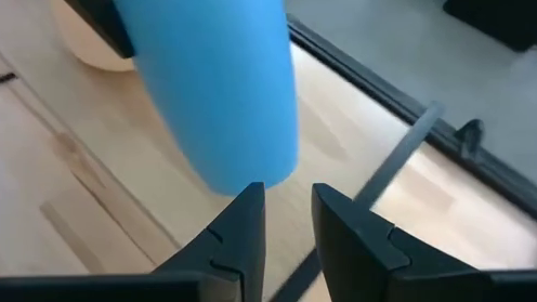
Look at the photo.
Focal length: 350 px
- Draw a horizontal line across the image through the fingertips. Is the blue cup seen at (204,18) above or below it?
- above
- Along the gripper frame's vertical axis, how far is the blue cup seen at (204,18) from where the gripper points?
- 5.1 cm up
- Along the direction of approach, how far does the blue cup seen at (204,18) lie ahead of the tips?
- 4.3 cm
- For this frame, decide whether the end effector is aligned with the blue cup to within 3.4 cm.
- nope
